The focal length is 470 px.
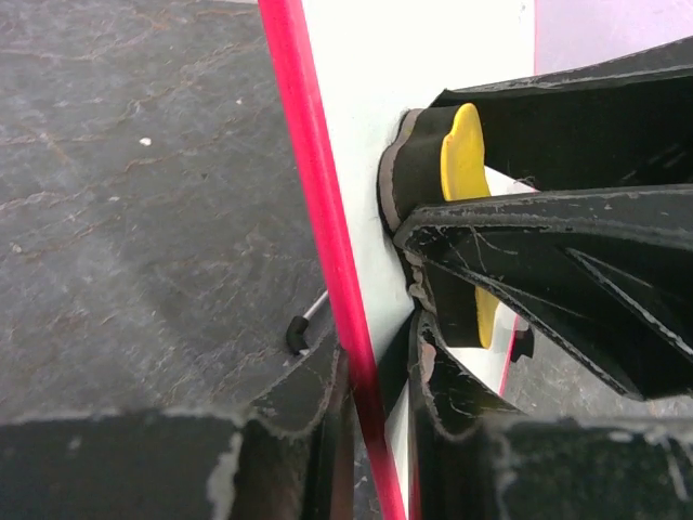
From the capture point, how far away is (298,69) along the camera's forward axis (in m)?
0.079

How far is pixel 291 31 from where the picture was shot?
0.076 m

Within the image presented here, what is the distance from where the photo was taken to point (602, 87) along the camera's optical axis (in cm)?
10.4

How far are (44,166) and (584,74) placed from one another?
0.289m

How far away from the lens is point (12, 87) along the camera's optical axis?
0.299 meters

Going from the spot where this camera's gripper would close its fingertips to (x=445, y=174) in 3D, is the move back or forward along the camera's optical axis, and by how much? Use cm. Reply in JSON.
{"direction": "back", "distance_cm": 4.9}

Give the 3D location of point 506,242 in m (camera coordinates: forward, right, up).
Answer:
(0.099, 0.035, 0.004)

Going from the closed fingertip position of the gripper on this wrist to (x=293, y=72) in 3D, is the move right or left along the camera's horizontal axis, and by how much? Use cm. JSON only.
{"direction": "left", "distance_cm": 2.0}

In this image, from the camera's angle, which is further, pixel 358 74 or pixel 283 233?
pixel 283 233

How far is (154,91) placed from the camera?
35.4cm

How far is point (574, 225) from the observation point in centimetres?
8.8

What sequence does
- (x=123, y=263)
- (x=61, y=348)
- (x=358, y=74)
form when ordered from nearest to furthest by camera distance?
(x=358, y=74)
(x=61, y=348)
(x=123, y=263)

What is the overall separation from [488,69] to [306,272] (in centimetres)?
19.1

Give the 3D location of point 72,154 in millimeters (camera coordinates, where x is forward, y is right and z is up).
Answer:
(296, -165, 64)

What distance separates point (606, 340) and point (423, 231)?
0.188 feet

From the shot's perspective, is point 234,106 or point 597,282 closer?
point 597,282

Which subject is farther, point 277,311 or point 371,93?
point 277,311

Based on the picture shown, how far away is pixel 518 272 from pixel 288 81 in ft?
0.214

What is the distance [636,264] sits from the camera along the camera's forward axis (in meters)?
0.094

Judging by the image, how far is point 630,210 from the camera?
8.4cm

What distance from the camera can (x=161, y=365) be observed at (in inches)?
10.13

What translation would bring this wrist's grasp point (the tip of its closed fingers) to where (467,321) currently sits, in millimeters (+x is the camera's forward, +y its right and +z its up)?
(-18, 23, 2)

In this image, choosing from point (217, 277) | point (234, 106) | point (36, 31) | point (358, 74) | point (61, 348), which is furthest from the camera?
point (234, 106)

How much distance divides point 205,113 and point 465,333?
0.306 metres

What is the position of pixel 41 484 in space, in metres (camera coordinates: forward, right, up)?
(0.033, -0.020, -0.015)

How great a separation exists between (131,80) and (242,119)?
8.1cm

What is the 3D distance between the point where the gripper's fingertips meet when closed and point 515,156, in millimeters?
64
